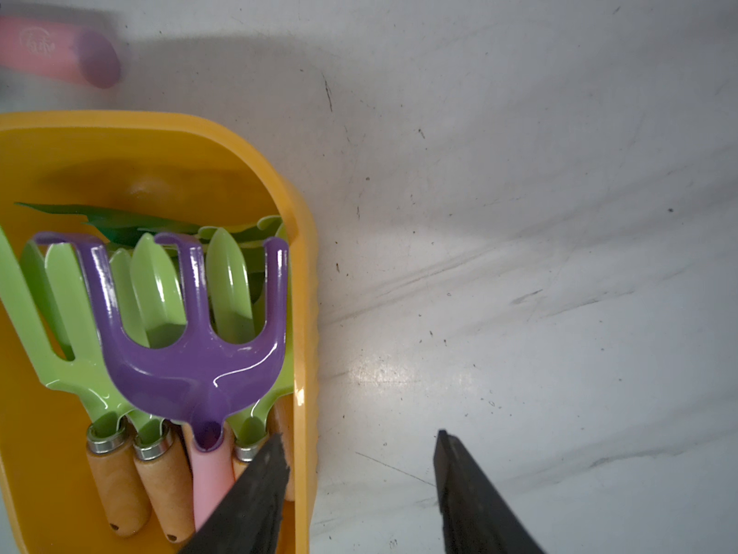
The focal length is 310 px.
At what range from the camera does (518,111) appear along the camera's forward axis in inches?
6.04

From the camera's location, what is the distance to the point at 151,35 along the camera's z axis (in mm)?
165

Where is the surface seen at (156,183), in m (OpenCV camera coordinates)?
(-0.119, -0.049, 0.171)

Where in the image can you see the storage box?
(124, 139)

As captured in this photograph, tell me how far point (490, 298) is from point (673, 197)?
9.7cm

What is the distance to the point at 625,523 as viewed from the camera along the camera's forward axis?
0.636 ft

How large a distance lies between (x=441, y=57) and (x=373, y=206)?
0.07 metres

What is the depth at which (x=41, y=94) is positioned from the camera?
7.01 inches

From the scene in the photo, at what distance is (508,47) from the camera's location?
14.9 centimetres

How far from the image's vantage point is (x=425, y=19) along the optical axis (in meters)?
0.15

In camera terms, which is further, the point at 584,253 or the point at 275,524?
the point at 584,253

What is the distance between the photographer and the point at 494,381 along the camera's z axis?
184mm

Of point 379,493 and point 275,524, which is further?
point 379,493

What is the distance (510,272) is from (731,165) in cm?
10.8

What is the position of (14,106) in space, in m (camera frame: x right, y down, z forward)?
(-0.212, -0.095, 0.181)

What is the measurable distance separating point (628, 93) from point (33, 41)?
292mm

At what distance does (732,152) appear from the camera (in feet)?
0.49

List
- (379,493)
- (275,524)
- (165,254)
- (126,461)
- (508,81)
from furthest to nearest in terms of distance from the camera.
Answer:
1. (379,493)
2. (126,461)
3. (508,81)
4. (165,254)
5. (275,524)
